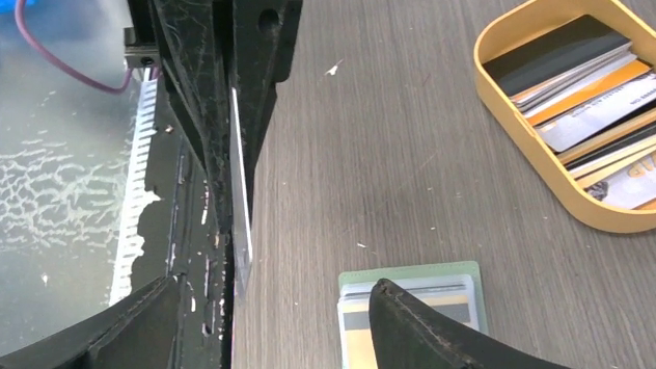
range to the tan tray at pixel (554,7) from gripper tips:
0.349 m.
